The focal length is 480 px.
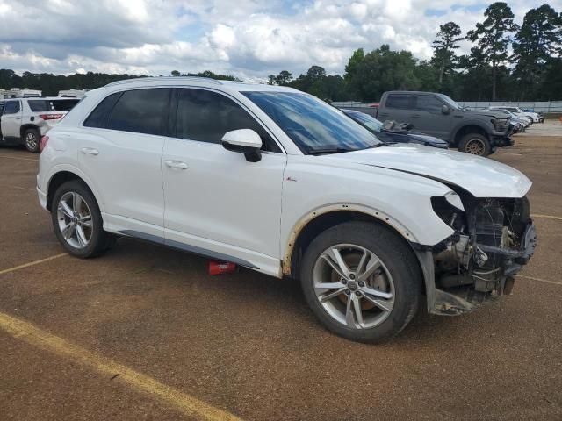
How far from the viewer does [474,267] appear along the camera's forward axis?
10.2 ft

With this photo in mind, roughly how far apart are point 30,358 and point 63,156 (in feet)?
7.74

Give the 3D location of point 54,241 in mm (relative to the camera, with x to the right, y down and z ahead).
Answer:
(-2689, 371, 5758)

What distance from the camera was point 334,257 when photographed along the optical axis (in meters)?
3.33

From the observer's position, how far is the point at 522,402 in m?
2.75

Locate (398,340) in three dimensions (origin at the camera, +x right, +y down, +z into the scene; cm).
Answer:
(83, 93, 344)

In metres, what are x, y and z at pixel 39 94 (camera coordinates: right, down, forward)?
(-20.32, -9.81, 40.81)

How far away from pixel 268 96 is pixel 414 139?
6.51m

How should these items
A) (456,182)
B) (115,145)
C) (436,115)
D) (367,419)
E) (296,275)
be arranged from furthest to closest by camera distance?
(436,115) → (115,145) → (296,275) → (456,182) → (367,419)

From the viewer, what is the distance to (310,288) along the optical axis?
3486 millimetres

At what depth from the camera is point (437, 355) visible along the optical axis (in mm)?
3258

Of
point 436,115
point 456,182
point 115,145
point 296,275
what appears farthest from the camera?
point 436,115

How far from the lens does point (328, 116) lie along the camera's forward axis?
172 inches

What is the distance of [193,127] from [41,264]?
89.0 inches

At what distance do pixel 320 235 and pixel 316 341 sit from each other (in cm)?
75

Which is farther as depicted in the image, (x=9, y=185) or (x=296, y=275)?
(x=9, y=185)

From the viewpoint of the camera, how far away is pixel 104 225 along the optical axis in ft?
15.4

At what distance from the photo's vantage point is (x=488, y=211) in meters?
3.33

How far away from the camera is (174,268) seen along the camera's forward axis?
4848mm

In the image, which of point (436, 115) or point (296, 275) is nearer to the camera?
point (296, 275)

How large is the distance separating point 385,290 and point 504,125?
1255 centimetres

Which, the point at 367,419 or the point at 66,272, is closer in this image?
the point at 367,419

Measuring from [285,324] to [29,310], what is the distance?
2028 mm
